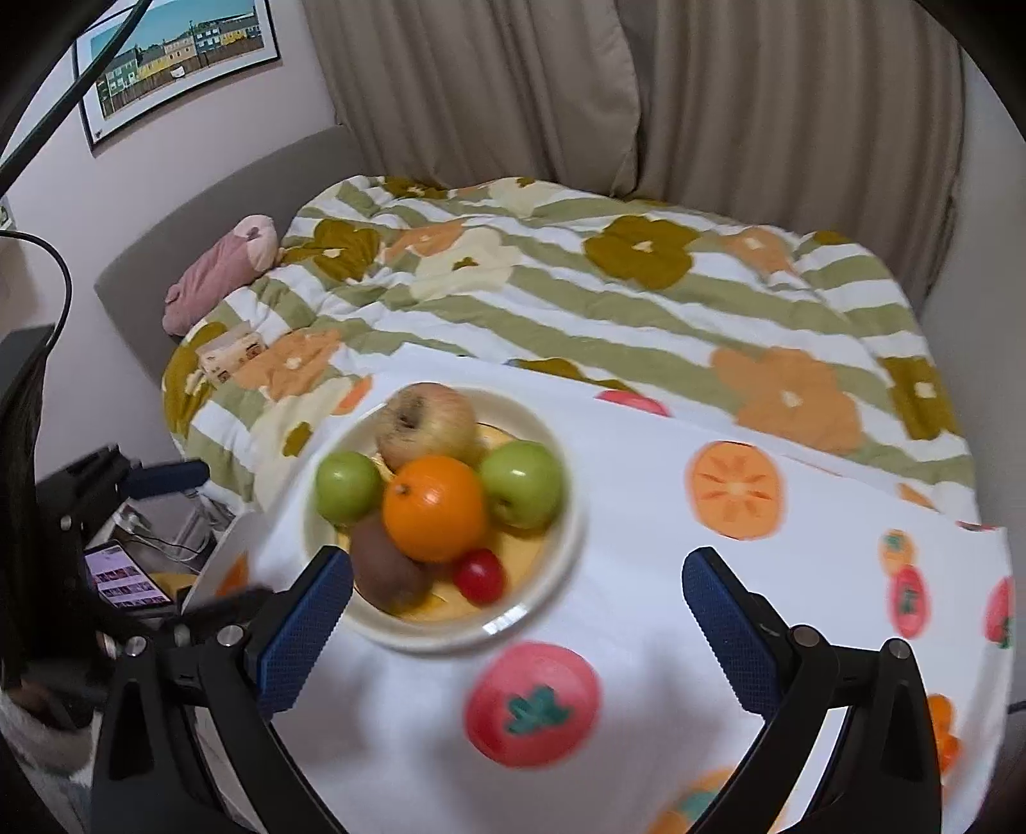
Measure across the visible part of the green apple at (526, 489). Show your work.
Actual span ~ 5.4 cm
Opposite edges: (511, 441), (538, 528)
Apparent span = sqrt((538 - 511)**2 + (528 - 441)**2) = 91 px
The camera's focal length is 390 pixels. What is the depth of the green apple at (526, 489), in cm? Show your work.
Distance from the camera = focal length * actual span / apparent span = 390 * 5.4 / 91 = 23.1 cm
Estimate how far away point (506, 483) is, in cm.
22.4
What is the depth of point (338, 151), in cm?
104.6
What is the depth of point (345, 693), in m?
0.199
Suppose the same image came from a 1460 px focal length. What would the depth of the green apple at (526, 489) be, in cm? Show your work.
Distance from the camera = focal length * actual span / apparent span = 1460 * 5.4 / 91 = 86.6 cm
